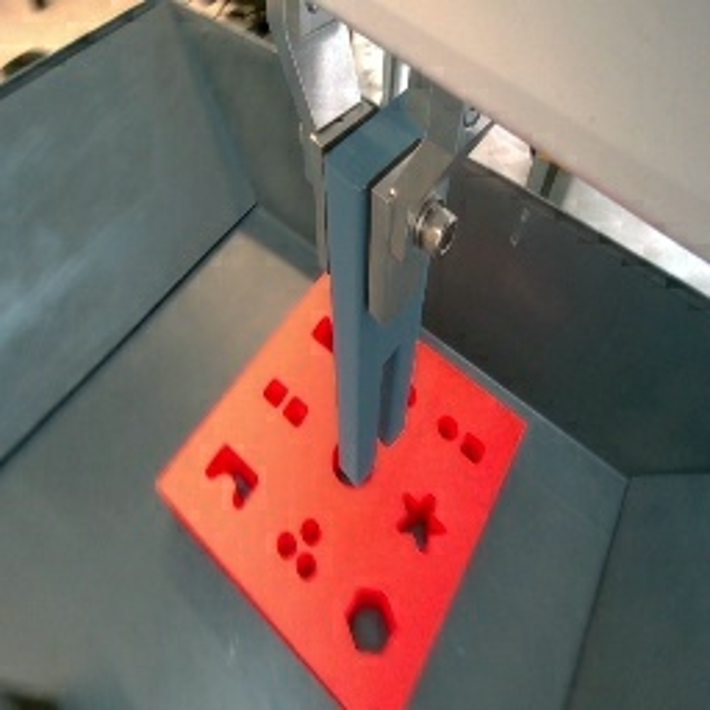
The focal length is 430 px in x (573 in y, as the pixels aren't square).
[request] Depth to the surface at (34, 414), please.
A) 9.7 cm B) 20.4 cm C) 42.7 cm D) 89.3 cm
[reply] C
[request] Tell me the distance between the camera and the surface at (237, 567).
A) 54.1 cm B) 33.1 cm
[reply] B
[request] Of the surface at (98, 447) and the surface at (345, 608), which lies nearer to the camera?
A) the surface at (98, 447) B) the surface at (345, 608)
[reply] B
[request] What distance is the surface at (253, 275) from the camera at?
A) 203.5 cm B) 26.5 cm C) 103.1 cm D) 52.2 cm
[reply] D
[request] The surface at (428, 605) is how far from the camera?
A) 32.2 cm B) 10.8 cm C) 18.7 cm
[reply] A
